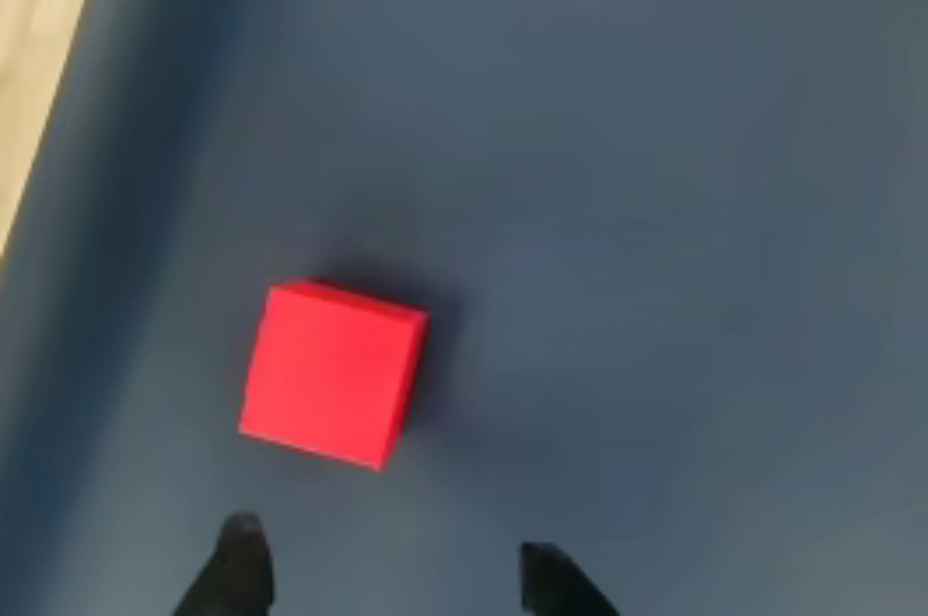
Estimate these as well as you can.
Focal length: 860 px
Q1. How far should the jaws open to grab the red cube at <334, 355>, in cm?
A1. 3.3 cm.

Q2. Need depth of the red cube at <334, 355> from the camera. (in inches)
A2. 6.9 in.

